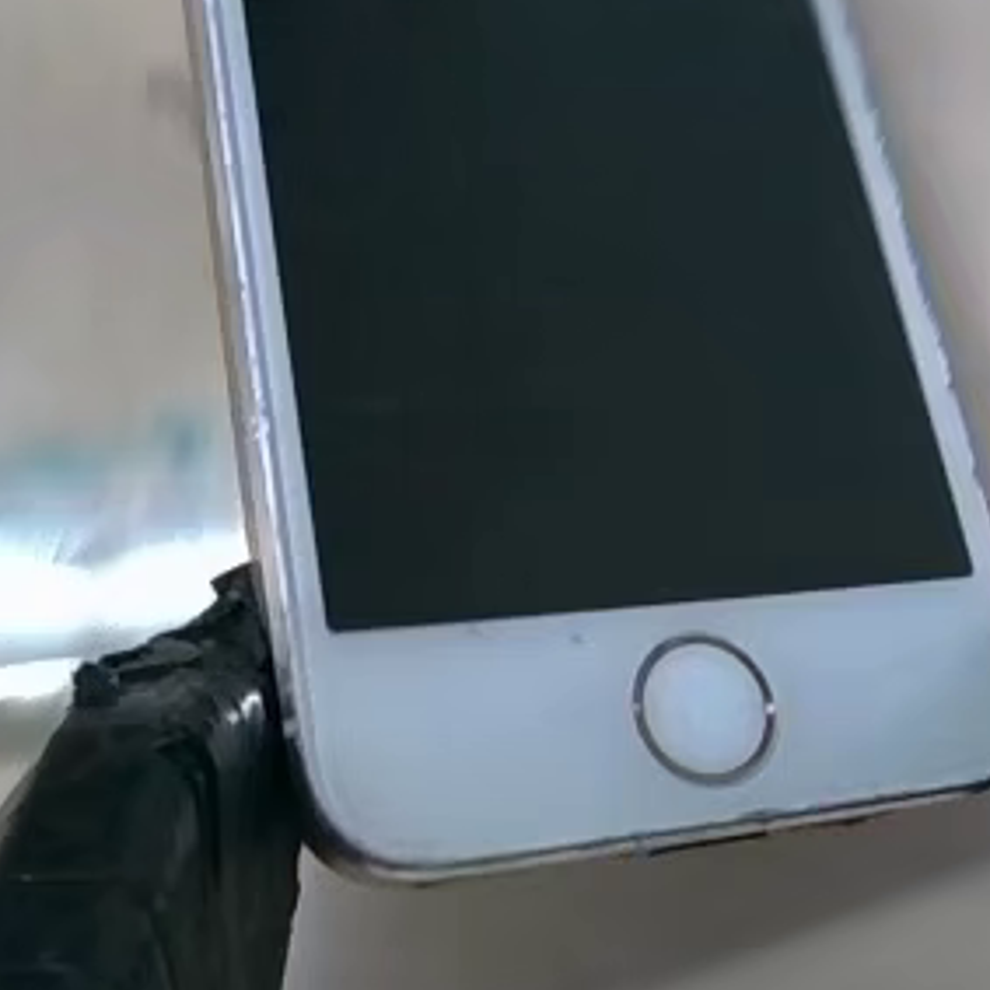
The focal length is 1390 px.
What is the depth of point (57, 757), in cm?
7.3
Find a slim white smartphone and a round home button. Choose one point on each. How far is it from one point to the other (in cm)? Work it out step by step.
Slim white smartphone: pixel (627, 547), depth ≈ 9.9 cm
Round home button: pixel (704, 715), depth ≈ 9.6 cm
Gap across the image ≈ 1.3 cm
Depth gap = 9.9 - 9.6 = 0.3 cm
Total distance = √(gap across the image² + depth gap²) = √(1.3² + 0.3²) = 1.3 cm
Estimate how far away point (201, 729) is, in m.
0.078
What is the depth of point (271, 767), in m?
0.086
